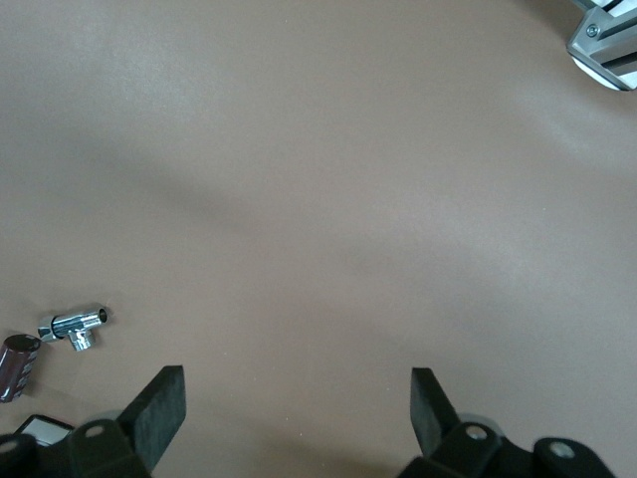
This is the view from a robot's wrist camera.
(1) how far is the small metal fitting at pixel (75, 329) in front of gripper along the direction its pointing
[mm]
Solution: roughly 208 millimetres
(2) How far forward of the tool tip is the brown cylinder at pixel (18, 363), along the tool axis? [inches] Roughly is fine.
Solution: roughly 8 inches
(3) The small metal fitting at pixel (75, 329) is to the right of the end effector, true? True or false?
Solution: false
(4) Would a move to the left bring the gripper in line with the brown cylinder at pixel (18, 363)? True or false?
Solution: true
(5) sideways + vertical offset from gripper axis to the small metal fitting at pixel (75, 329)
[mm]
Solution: left 232 millimetres and down 40 millimetres
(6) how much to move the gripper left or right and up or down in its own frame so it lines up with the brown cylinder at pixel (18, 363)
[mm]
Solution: left 287 millimetres and down 74 millimetres
